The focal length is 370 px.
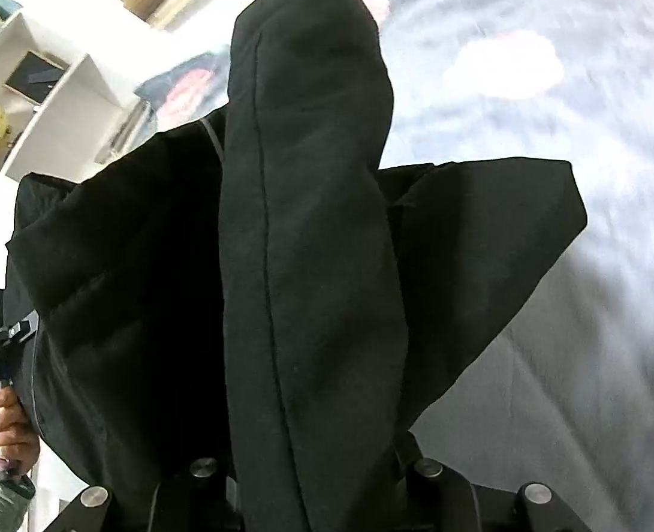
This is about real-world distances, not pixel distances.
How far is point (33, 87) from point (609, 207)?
1.556m

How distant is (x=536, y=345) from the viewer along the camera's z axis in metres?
0.237

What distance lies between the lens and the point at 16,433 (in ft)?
0.830

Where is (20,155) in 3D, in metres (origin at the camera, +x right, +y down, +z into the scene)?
(-1.032, -0.413, 0.892)

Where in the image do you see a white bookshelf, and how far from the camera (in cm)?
[34,78], 89.0 cm

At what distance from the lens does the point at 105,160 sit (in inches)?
46.82

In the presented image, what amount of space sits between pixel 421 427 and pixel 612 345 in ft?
0.529

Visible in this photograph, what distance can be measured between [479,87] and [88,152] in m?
1.404

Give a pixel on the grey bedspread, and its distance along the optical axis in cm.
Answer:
[615,325], 20.8 cm

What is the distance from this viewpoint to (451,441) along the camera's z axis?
0.238 m

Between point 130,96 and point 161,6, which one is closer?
point 161,6

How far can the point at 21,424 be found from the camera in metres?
0.265

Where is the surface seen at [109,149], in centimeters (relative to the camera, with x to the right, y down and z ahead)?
(-78.3, -44.8, 113.4)

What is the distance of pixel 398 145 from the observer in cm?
42.2

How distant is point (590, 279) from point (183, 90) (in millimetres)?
1236

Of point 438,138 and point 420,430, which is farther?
point 438,138

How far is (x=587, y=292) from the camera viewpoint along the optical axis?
9.07 inches

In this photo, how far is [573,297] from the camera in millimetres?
235

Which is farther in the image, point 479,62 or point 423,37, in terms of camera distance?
point 423,37
